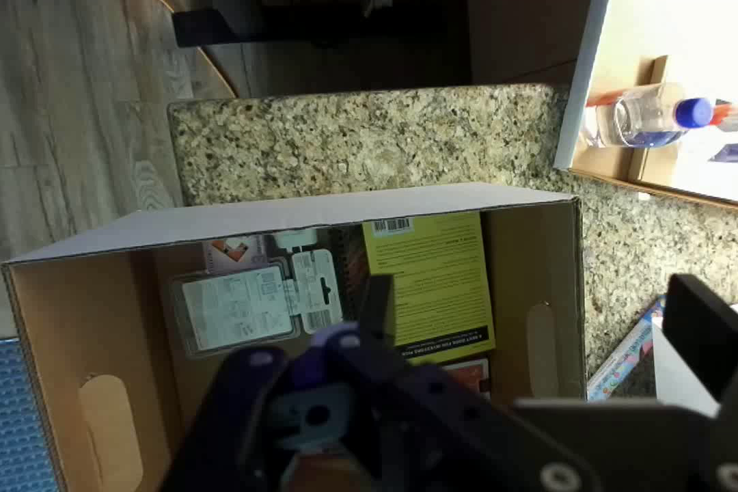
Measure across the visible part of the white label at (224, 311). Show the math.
True size ~ 10.7 cm
Endpoints: (190, 318), (286, 300)
Size in pixels = sqrt((286 - 190)**2 + (318 - 300)**2) = 98 px
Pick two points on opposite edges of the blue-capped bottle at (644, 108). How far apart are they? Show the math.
True size ~ 6.8 cm
Endpoints: (642, 86), (650, 147)
Size in pixels = sqrt((650 - 642)**2 + (147 - 86)**2) = 62 px
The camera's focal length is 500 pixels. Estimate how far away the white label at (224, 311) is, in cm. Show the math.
Depth = focal length * true size / size in pixels = 500 * 10.7 / 98 = 54.6 cm
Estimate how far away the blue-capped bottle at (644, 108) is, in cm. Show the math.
Depth = focal length * true size / size in pixels = 500 * 6.8 / 62 = 54.8 cm
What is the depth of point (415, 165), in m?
0.612
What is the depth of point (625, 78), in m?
0.660
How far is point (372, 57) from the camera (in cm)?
142.9
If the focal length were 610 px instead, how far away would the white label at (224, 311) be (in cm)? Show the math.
Depth = focal length * true size / size in pixels = 610 * 10.7 / 98 = 66.6 cm
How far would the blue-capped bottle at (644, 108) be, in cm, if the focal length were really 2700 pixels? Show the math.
Depth = focal length * true size / size in pixels = 2700 * 6.8 / 62 = 296.1 cm
